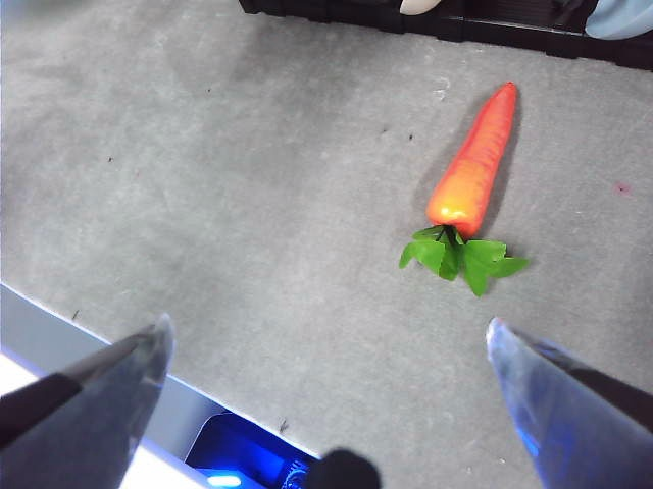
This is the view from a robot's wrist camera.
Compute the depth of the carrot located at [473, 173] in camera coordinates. 32.5 centimetres
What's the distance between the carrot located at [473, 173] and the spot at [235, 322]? 21.4 centimetres
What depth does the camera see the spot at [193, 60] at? 48.7 centimetres
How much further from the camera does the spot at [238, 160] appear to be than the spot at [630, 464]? 34.2 centimetres
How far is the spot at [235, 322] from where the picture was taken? 36.6 centimetres
